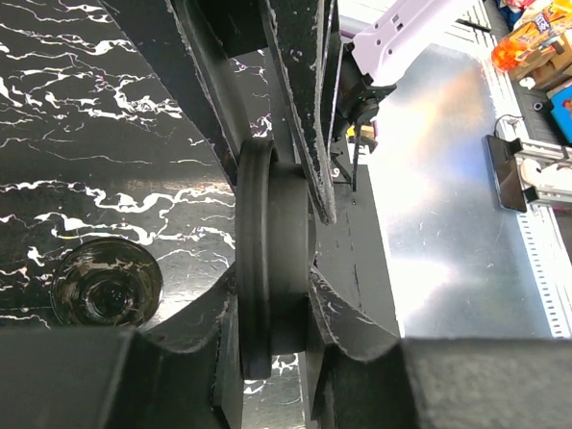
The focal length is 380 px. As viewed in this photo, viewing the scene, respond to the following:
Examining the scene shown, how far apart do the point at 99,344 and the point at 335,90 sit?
140 mm

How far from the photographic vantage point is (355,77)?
0.46 m

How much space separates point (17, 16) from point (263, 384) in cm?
53.8

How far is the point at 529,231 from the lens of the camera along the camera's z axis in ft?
2.41

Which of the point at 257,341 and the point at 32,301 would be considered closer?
the point at 257,341

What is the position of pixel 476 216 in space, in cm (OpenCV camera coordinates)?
(34.8, 0.5, 68.4)

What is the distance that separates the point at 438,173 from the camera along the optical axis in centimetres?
68.2

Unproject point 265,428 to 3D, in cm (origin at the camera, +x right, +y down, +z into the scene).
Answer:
(-2.3, 24.4, 41.9)

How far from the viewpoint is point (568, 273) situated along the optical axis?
0.74 metres

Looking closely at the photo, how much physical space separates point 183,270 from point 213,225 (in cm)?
7.0

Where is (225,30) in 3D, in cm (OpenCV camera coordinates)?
(-2.3, -7.0, 14.3)

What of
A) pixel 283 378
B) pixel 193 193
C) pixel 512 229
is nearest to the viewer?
pixel 283 378

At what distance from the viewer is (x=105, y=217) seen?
424mm

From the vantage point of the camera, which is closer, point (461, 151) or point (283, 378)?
point (283, 378)

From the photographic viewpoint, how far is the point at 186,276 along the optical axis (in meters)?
0.44

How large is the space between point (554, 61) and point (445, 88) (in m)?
2.35

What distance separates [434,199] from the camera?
652mm

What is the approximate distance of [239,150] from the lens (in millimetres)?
124

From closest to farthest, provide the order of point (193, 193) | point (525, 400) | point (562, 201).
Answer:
1. point (525, 400)
2. point (193, 193)
3. point (562, 201)

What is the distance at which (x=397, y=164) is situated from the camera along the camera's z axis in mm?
644

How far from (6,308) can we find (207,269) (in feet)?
0.67

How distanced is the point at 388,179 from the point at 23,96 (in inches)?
20.43

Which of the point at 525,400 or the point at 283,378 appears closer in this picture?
the point at 525,400
